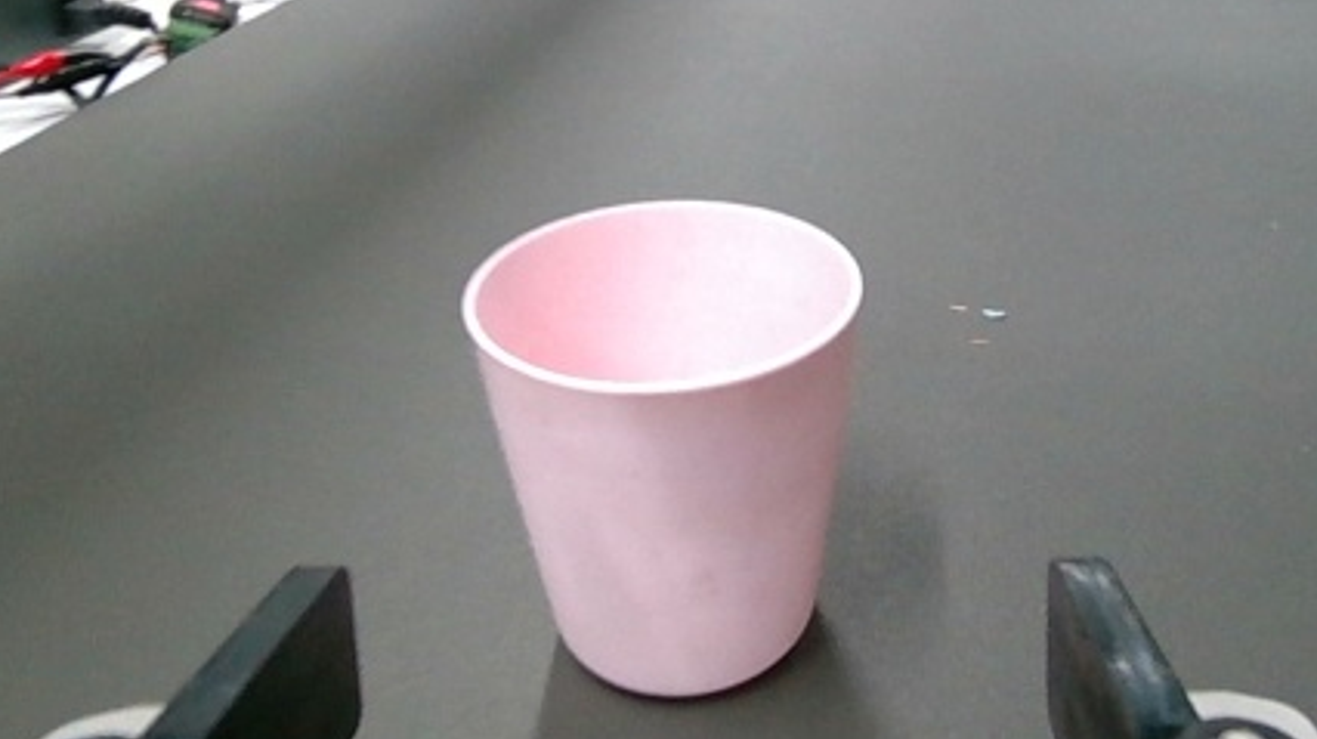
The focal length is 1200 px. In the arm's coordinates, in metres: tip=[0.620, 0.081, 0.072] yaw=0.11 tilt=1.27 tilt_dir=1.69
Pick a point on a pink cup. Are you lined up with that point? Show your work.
Pink cup: at (663, 344)
Spot straight below the gripper: below the picture
Gap right in the picture ≈ -0.018 m
Gap up in the picture ≈ 0.109 m
Picture right, in the arm's axes = (cos(yaw), sin(yaw)) = (cos(0.11), sin(0.11)) = (0.994, 0.110)
Picture up, in the arm's axes = (-sin(yaw), cos(yaw)) = (-0.110, 0.994)
Move = gap right × picture right + gap up × picture up = -0.018 × (0.994, 0.110) + 0.109 × (-0.110, 0.994) = (-0.030, 0.106) m
New position = tip + move = (0.620, 0.081) + (-0.030, 0.106) = (0.590, 0.187) m
Distance to move = √((-0.030)² + 0.106²) = 0.110 m
Lined up (within 0.02 m)? 0.110 ≥ 0.02, so no
